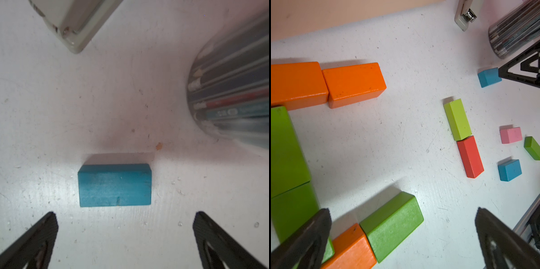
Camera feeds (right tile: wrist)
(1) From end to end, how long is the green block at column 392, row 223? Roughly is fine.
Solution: I'd guess 6 cm.
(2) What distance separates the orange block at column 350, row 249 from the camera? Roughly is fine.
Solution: Looks like 13 cm.
